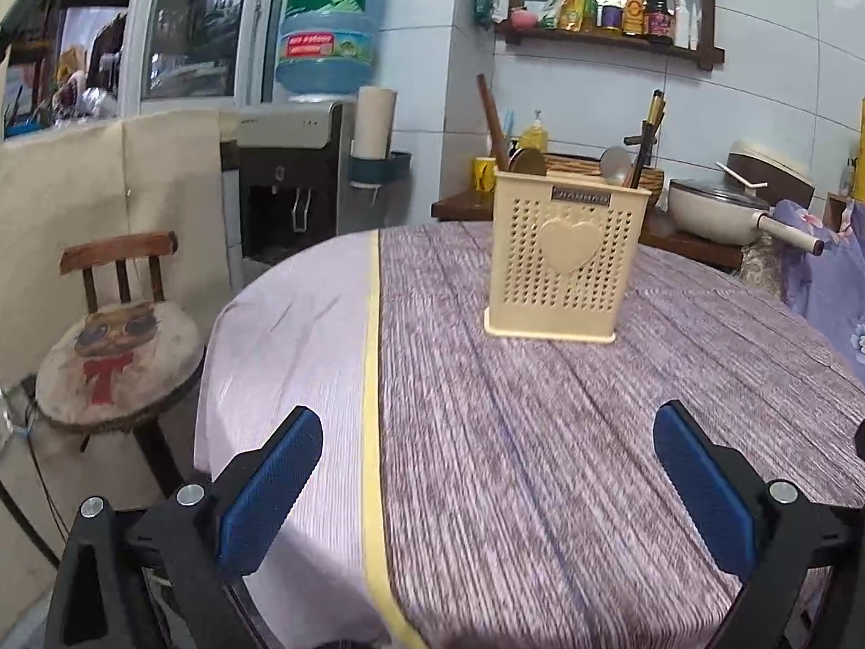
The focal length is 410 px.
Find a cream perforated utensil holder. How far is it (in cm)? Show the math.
Location: (567, 233)
Opposite edges: (493, 251), (631, 262)
Apparent size = √((631 - 493)² + (262 - 251)²) = 138 px
Actual size ≈ 12.8 cm
Distance = focal length × actual size / apparent size = 410 × 12.8 / 138 = 38.0 cm
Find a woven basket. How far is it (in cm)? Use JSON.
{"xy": [586, 166], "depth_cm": 92.2}
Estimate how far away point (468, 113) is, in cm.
114.5
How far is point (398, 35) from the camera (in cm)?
94.9
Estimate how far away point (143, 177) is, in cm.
63.6
